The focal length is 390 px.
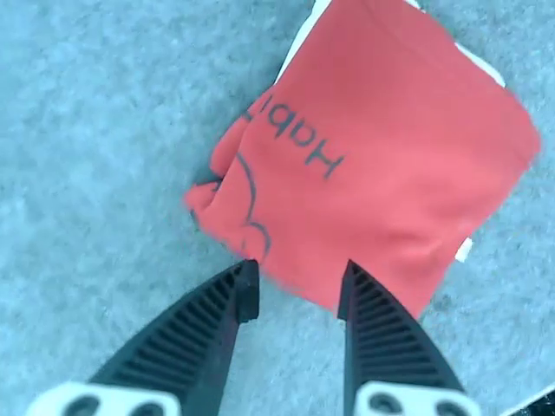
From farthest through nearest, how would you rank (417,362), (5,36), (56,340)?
(56,340) > (5,36) > (417,362)

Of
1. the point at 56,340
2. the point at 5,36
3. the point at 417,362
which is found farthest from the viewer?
the point at 56,340

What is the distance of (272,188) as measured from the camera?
8.91 inches

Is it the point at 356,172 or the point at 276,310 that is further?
the point at 276,310

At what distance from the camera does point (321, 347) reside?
0.876 ft

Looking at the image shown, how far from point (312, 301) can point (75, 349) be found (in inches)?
6.22

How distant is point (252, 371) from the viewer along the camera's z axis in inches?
10.46

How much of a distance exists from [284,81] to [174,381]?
0.177 m

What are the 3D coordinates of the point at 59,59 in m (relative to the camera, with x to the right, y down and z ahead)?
(-0.132, -0.088, 0.230)

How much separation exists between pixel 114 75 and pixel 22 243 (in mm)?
118

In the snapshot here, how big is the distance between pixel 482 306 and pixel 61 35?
318 millimetres

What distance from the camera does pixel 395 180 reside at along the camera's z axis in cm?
22.9

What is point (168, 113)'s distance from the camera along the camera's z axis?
238 mm

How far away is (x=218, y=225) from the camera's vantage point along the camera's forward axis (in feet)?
0.751

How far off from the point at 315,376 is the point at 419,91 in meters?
0.196

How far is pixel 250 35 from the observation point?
23.5 cm

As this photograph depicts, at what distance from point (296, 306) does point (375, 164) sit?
0.108m

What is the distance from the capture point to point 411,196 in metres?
0.231

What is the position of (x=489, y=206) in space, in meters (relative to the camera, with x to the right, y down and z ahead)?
(0.125, -0.001, 0.240)

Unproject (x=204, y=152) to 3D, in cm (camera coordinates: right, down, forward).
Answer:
(-5.0, -3.5, 24.3)

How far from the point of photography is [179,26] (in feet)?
0.761

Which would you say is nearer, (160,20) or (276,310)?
(160,20)

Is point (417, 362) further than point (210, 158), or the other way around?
point (210, 158)
